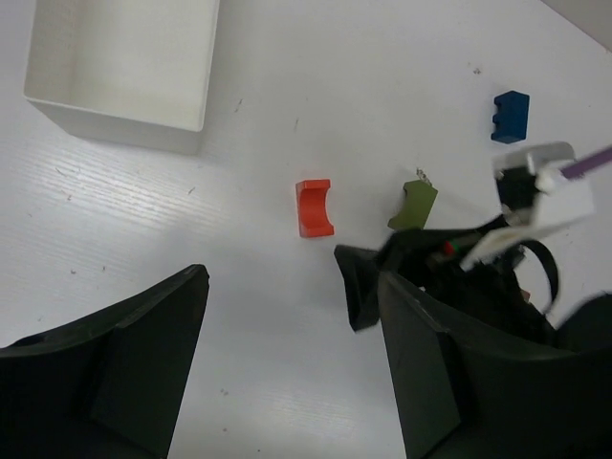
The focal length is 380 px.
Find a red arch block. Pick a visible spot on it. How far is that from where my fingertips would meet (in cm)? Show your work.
Where the fingertips would meet: pixel (290, 275), depth ≈ 14.9 cm
Red arch block: pixel (316, 225), depth ≈ 40.2 cm
Ahead = object depth − fingertip depth = 40.2 − 14.9 = 25.3 cm
Right of the fingertips ≈ 1.7 cm
Down from the fingertips ≈ -2.5 cm
Total distance = √(ahead² + right² + down²) = √(25.3² + 1.7² + (-2.5)²) = 25.5 cm
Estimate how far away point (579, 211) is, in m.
0.198
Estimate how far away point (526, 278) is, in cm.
52.4
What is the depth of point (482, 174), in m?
0.497
